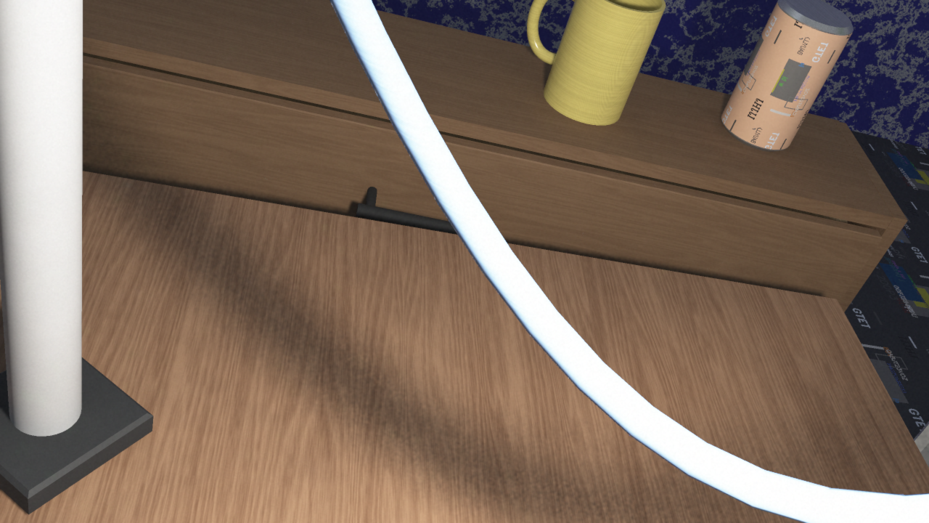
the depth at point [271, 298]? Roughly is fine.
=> approx. 21 inches
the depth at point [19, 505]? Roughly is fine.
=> approx. 16 inches
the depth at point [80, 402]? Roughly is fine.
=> approx. 17 inches
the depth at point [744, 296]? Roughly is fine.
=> approx. 26 inches
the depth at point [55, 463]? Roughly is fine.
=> approx. 16 inches
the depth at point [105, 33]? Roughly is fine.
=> approx. 27 inches
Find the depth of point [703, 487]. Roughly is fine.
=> approx. 20 inches
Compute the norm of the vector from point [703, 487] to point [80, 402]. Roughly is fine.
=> approx. 13 inches
